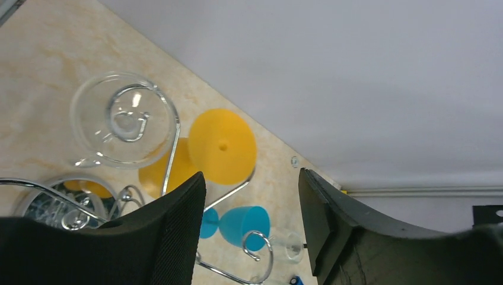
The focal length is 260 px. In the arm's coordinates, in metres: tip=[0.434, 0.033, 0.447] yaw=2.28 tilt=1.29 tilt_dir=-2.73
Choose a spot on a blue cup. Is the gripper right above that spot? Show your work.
Blue cup: pixel (245, 219)
Where the gripper would land: (81, 203)
Offset right in the picture ≈ 0.241 m
Offset up in the picture ≈ -0.021 m
Picture right, in the arm's axes = (cos(yaw), sin(yaw)) = (cos(2.28), sin(2.28)) = (-0.651, 0.759)
Picture up, in the arm's axes = (-sin(yaw), cos(yaw)) = (-0.759, -0.651)
Move = offset right · picture right + offset up · picture up = 0.241 · (-0.651, 0.759) + (-0.021) · (-0.759, -0.651) = (-0.141, 0.197) m
New position = tip + move = (0.434, 0.033) + (-0.141, 0.197) = (0.293, 0.230) m
Distance to move = √((-0.141)² + 0.197²) = 0.242 m
Lined up (within 0.02 m)? 0.242 ≥ 0.02, so no
